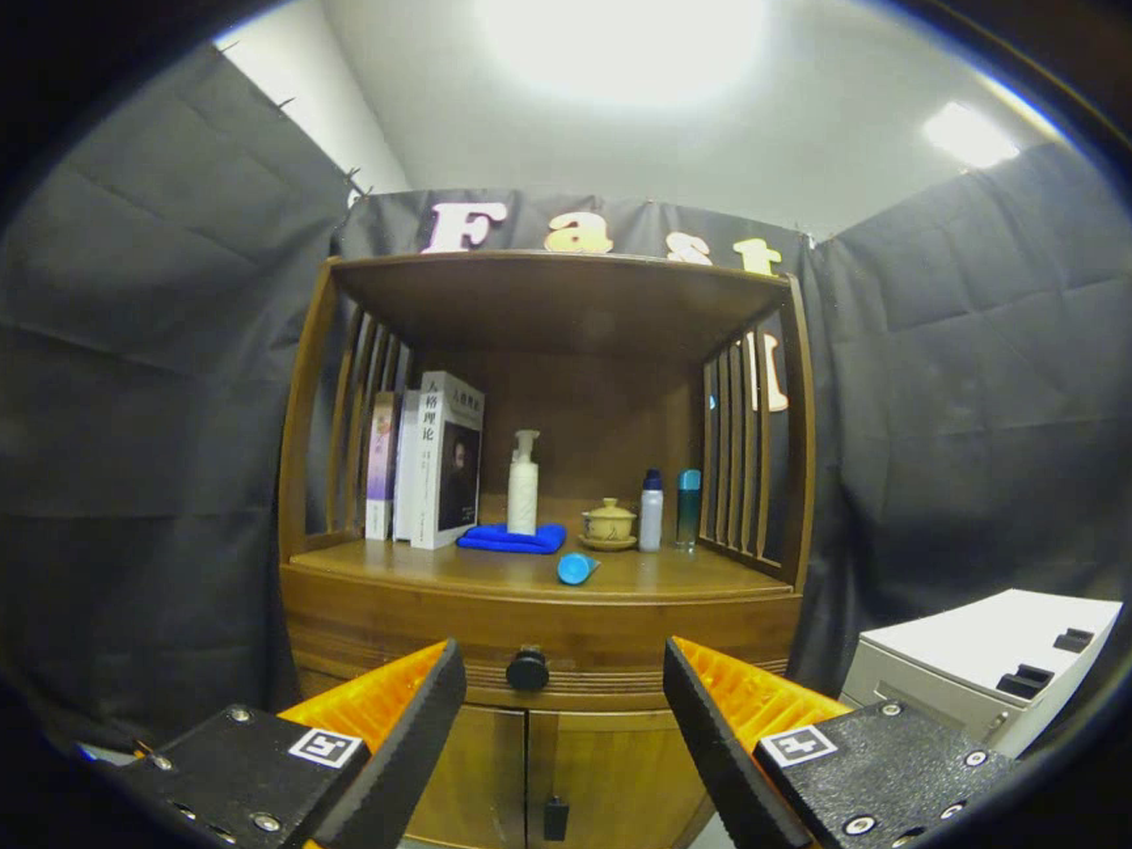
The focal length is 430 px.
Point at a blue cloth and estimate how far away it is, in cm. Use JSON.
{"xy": [484, 536], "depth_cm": 59.0}
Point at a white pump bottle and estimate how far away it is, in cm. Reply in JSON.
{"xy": [526, 471], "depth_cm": 64.4}
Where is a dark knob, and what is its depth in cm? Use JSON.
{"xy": [526, 674], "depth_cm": 32.7}
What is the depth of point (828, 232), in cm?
122.2
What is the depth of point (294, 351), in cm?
101.2
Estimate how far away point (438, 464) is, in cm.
55.7
